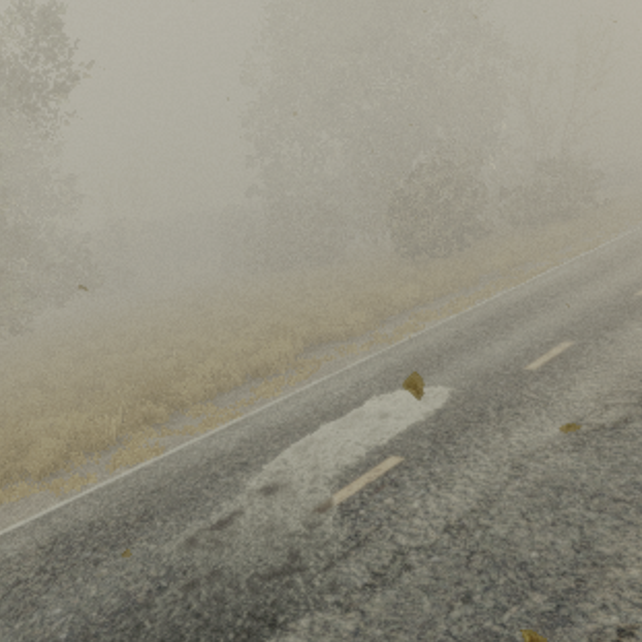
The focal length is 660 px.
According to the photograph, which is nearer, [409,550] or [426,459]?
[409,550]

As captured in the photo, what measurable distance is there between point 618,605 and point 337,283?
21820 millimetres

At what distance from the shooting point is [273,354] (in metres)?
14.4

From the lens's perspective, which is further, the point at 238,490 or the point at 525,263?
the point at 525,263

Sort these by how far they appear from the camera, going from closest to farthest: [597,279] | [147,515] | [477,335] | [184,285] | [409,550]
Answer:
[409,550] < [147,515] < [477,335] < [597,279] < [184,285]

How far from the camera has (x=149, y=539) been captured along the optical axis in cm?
671

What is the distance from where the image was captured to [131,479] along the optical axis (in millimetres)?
8775

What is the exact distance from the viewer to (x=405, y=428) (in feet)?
29.0

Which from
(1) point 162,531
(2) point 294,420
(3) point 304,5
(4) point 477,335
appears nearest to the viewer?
(1) point 162,531

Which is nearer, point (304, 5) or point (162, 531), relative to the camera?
point (162, 531)

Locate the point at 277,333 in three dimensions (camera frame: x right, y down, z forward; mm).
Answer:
(-1135, 285, 15738)

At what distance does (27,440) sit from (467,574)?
812 cm

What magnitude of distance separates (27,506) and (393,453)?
5137 mm

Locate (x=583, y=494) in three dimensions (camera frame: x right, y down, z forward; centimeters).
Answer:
(225, 154, 654)

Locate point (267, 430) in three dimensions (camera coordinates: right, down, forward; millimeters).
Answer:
(-863, 1613, 9852)

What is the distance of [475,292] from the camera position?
19798mm

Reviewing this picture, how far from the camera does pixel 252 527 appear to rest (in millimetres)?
6651

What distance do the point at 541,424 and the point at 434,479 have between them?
71.2 inches

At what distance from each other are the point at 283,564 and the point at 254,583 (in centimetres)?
34

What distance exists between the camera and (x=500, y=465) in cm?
733

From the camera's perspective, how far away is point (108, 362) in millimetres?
18077

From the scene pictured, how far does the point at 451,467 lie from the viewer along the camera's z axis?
24.4 ft
